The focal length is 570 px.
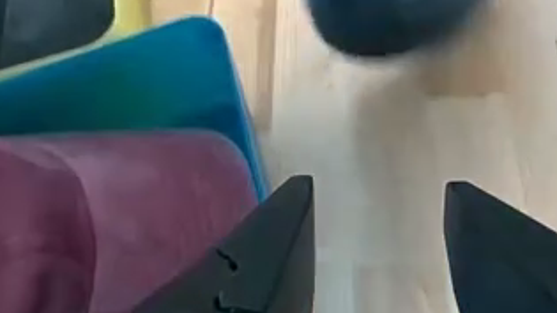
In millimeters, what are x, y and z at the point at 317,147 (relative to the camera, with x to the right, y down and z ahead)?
(22, -5, 316)

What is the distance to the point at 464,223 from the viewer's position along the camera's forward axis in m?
0.092

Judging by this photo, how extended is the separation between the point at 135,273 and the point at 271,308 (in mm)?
197

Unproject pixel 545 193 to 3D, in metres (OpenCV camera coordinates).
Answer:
(0.132, 0.019, 0.274)

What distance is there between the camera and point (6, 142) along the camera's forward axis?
273 millimetres

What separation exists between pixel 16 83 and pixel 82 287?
4.59 inches

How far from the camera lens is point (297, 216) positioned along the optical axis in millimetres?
88

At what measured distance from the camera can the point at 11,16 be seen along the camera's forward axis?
0.351m

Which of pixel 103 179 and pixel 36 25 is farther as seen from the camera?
pixel 36 25

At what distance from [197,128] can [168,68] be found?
4.3cm

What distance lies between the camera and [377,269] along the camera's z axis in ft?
0.918

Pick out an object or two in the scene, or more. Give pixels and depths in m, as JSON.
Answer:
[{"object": "blue tray", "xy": [117, 91], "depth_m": 0.313}]

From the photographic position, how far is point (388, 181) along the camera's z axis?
297 millimetres

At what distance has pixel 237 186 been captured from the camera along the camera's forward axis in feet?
0.894

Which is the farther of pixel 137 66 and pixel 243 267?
pixel 137 66

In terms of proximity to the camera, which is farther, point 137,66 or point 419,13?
point 137,66

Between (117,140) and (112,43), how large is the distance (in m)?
0.049

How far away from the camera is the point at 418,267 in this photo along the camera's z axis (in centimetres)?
27.5
